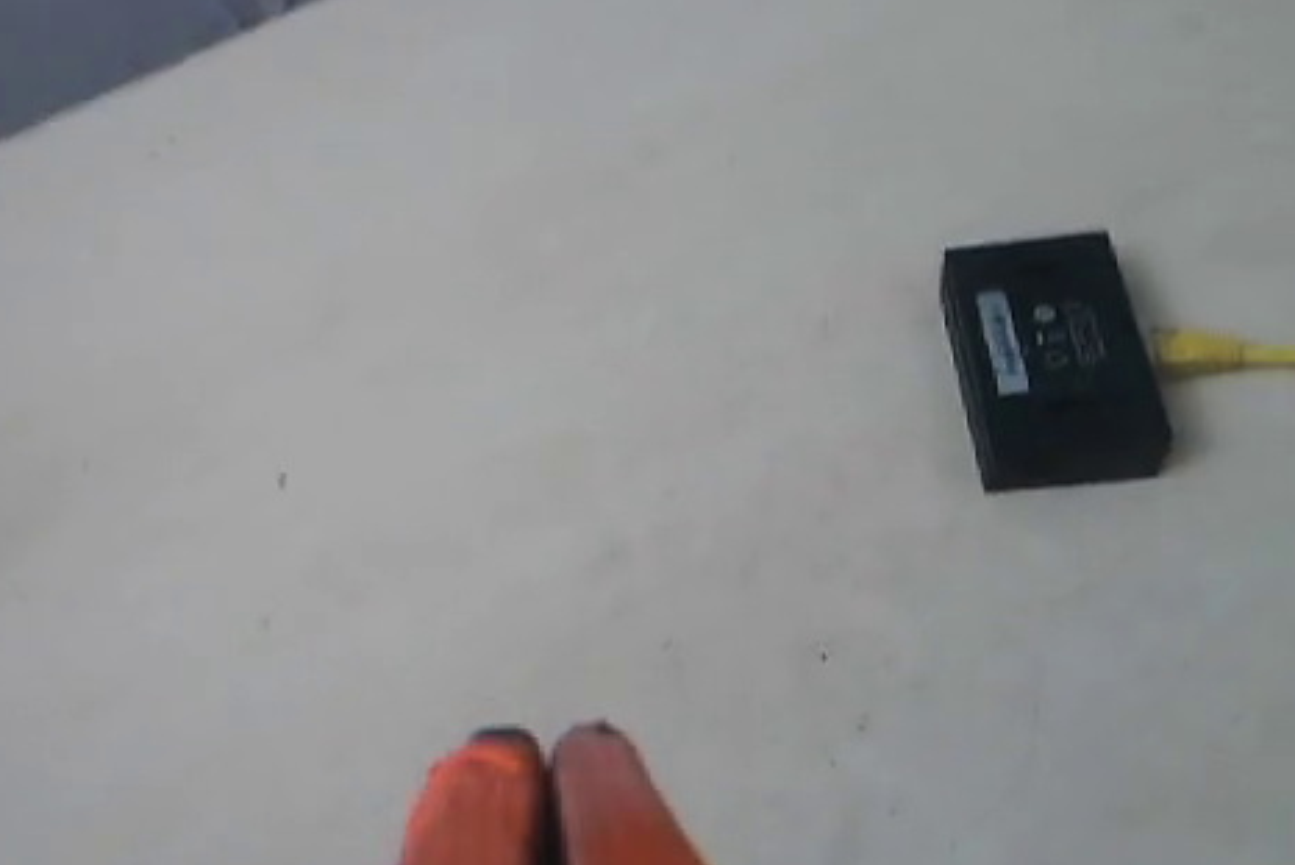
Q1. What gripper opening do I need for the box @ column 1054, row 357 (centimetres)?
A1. 5.7 cm

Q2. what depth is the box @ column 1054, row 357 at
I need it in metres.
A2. 0.433 m

